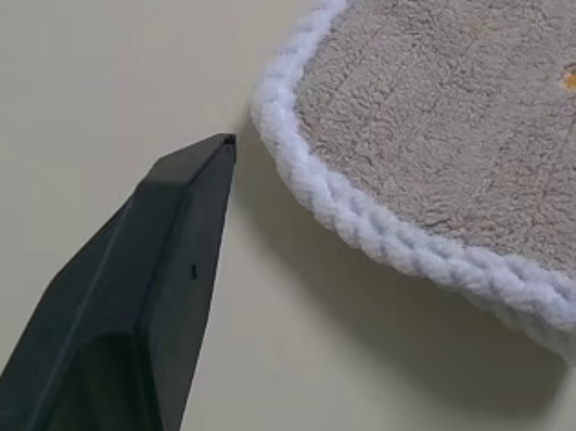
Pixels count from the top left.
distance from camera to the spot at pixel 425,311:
18.4cm
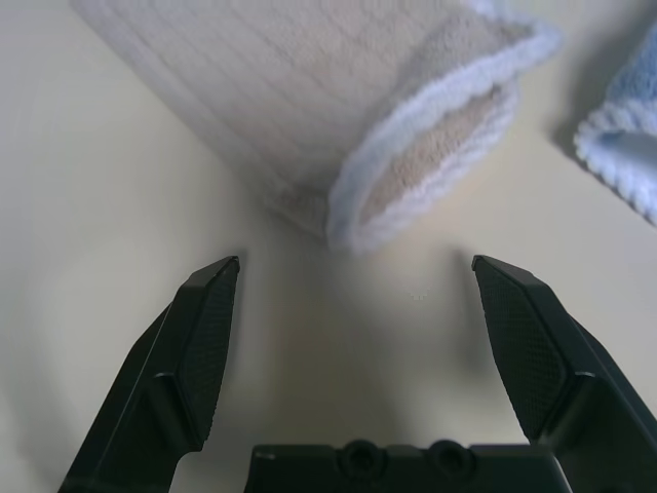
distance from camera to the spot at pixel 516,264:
14.7cm
